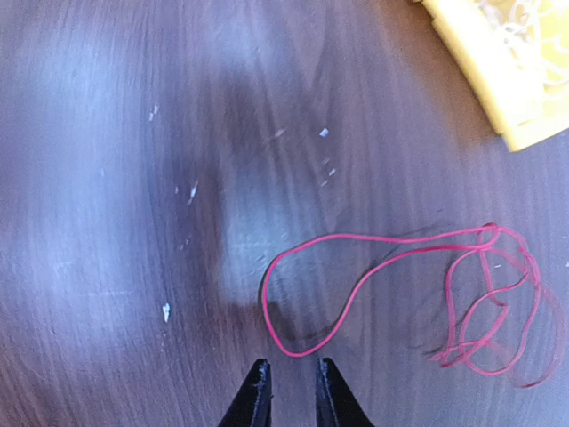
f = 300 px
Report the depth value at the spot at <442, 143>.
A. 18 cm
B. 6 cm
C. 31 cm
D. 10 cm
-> A. 18 cm
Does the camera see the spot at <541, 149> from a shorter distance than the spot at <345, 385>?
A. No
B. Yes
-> A. No
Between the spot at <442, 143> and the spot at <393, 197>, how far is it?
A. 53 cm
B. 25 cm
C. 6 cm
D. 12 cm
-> C. 6 cm
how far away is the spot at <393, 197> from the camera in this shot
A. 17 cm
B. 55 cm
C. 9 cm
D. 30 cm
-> A. 17 cm
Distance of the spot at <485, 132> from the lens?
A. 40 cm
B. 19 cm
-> B. 19 cm
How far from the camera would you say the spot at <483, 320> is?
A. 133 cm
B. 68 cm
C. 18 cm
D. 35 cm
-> C. 18 cm
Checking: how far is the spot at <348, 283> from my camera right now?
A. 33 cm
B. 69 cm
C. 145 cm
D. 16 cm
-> D. 16 cm
